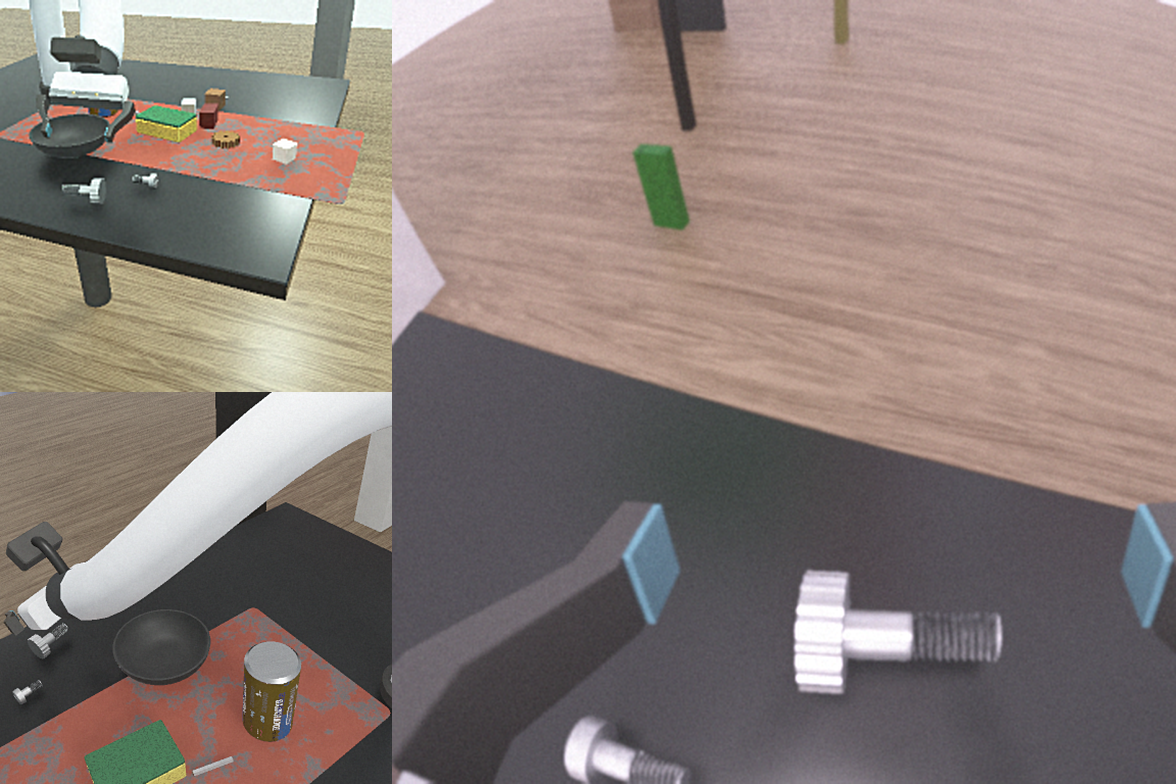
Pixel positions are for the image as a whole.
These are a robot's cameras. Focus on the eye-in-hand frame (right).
Guess how far the bolt at (876,634) is from the lens. Reply in plain English.
Answer:
6.5 inches, roughly.
How far into the scene is point (1111,613), counting from the camera? Reply in plain English.
Answer:
The depth is 7.0 inches.
If I drew a straight line from point (941,754) to the bolt at (876,634), how long would it be? Reply in plain English.
Answer:
About 2.0 inches.
I'd like to know the distance between point (1111,613) and point (984,768). Reply in plain English.
Answer:
~2.8 inches
Estimate depth: point (941,754). Reply in plain English.
Answer:
Roughly 6.3 inches.
the depth at point (775,83)? Reply in plain English.
Answer:
Estimated at 78.3 inches.
